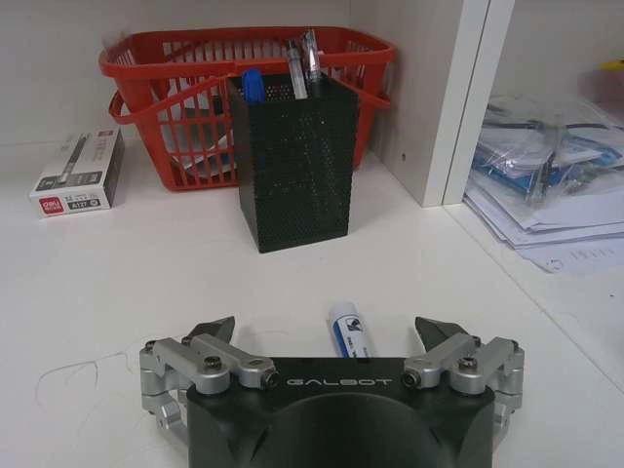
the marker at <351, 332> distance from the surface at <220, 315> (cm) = 8
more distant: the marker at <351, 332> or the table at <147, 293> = table
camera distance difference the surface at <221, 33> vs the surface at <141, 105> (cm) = 13
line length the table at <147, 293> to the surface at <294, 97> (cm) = 18
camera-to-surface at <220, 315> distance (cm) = 23
